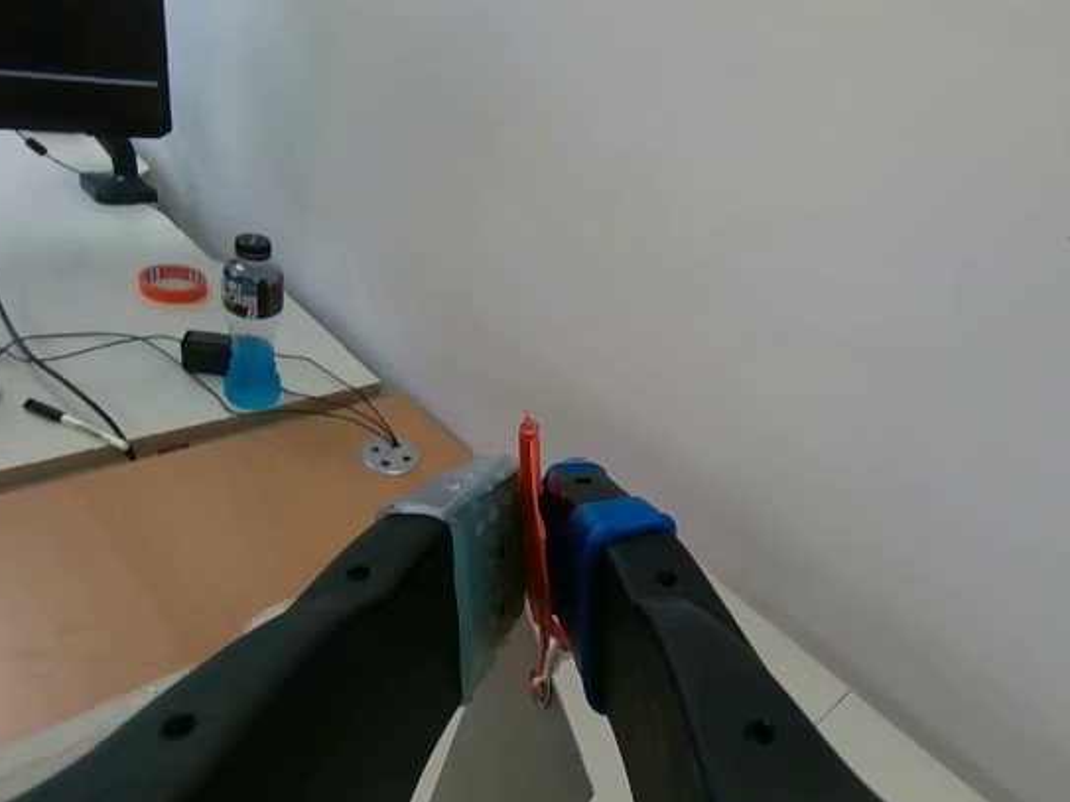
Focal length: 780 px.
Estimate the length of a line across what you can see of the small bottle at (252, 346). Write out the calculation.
True span ~ 22.4 cm
Opposite edges: (252, 235), (252, 408)
Apparent span = 408 - 235 = 173 px
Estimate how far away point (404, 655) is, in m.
0.090
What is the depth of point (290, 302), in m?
1.226
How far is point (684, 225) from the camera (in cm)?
72.6
